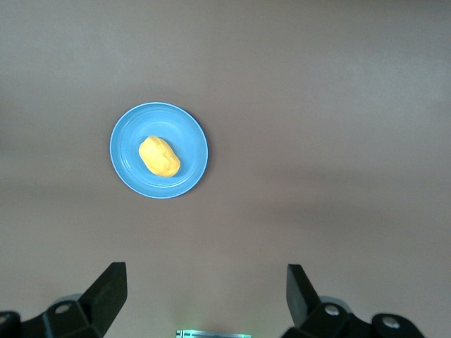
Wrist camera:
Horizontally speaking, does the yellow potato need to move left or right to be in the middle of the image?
right
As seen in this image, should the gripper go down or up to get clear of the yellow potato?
down
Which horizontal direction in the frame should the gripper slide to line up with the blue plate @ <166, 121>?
left
